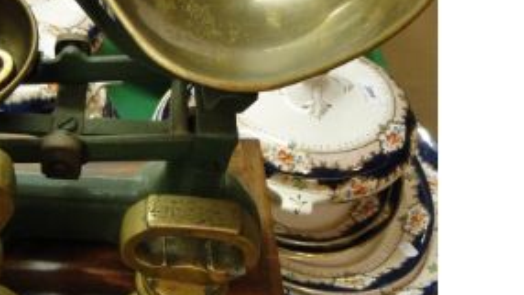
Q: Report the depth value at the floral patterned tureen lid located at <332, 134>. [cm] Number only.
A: 105.8
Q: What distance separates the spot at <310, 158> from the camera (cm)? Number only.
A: 104.6
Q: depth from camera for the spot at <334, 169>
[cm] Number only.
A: 104.2
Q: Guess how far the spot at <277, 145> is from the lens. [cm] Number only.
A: 105.2
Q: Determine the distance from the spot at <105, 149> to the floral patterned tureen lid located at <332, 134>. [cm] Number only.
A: 30.1
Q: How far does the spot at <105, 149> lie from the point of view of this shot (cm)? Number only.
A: 84.5
